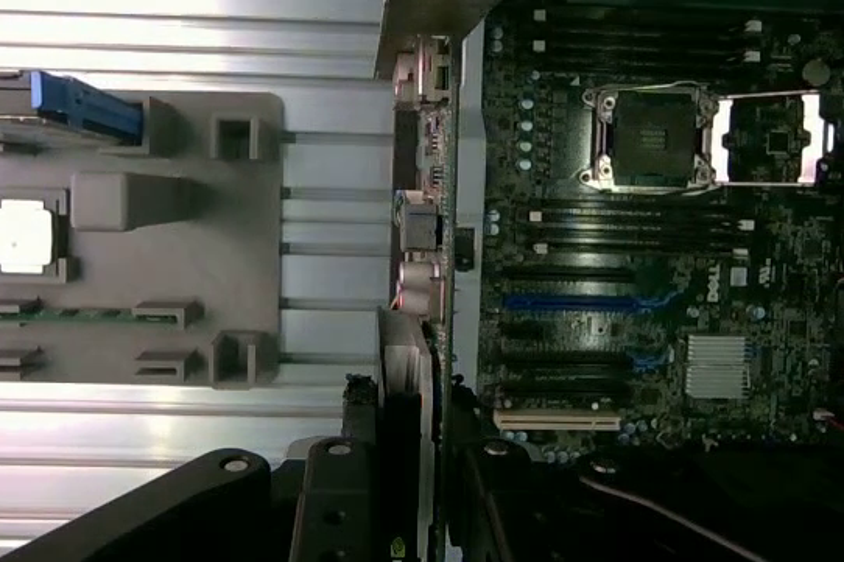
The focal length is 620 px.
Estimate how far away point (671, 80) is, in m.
0.424
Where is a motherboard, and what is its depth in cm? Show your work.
Pixel: (668, 161)
Endpoints: (644, 443), (670, 11)
Size in the image = √((670 - 644)² + (443 - 11)²) = 433 px
True size ≈ 30.5 cm
Depth = focal length × true size / size in the image = 620 × 30.5 / 433 = 43.7 cm
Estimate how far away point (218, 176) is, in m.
0.434
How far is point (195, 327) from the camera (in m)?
0.437
